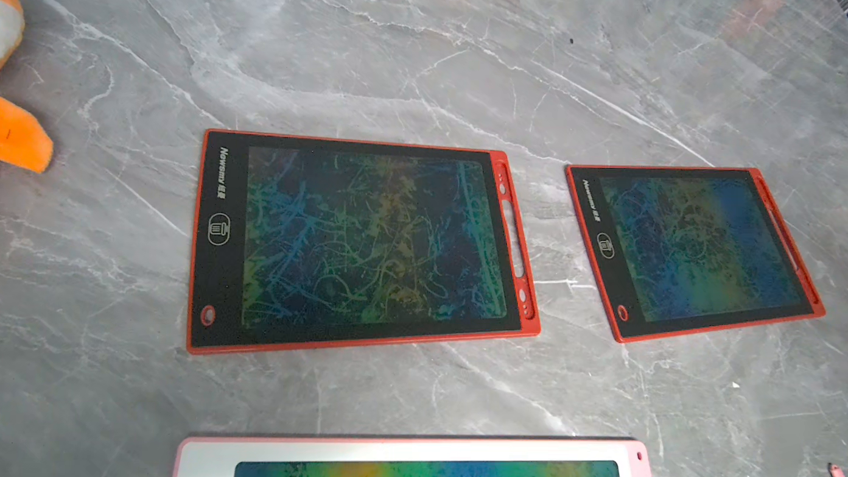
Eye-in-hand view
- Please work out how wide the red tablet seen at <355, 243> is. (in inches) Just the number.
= 5.6
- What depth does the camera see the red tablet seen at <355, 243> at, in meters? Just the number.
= 0.275
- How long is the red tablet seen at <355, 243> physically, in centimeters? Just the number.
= 22.4
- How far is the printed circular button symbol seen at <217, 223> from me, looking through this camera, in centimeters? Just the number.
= 25.7
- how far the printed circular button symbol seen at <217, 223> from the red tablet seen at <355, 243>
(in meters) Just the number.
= 0.086
